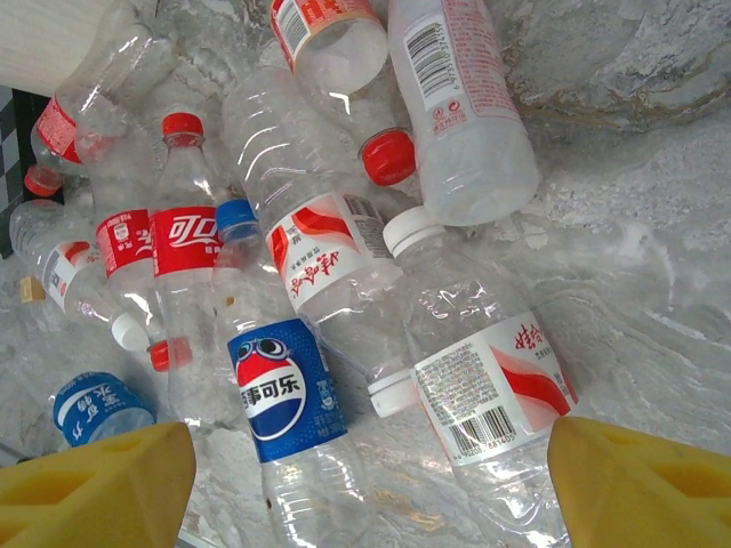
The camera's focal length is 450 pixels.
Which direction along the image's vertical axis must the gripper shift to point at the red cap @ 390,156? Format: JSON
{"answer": "up"}
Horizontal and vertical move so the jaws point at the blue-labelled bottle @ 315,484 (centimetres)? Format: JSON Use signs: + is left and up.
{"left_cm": 3, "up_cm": -15}
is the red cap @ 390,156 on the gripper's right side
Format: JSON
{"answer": true}
